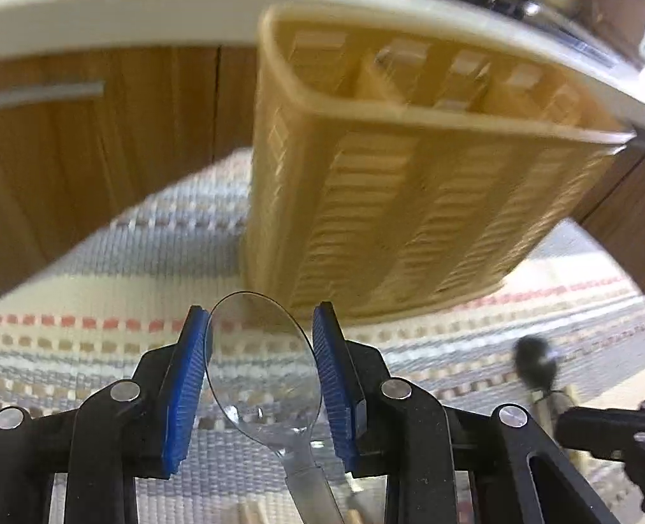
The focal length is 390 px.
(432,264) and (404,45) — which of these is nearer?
(404,45)

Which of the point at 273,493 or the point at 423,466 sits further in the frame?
the point at 273,493

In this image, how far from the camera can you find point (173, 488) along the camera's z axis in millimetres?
154

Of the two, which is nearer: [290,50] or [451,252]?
[290,50]

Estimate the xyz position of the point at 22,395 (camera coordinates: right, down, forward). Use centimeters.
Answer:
(-15.3, 7.7, 15.3)

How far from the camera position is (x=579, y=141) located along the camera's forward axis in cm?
13.2

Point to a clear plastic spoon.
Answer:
(264, 366)

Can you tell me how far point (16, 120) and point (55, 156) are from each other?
0.060 metres

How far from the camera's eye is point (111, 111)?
29.8 centimetres

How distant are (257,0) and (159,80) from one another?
10.9 cm

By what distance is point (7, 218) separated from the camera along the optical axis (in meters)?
0.366

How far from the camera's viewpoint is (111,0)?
0.694 feet

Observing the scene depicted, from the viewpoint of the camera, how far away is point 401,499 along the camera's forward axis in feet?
0.215

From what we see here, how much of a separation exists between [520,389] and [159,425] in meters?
0.225

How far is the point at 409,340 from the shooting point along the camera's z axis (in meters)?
0.229

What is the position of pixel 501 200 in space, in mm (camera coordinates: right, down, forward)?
(78, -24, 155)

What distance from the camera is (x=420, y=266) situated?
18.9 centimetres

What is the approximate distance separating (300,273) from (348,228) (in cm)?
3.6
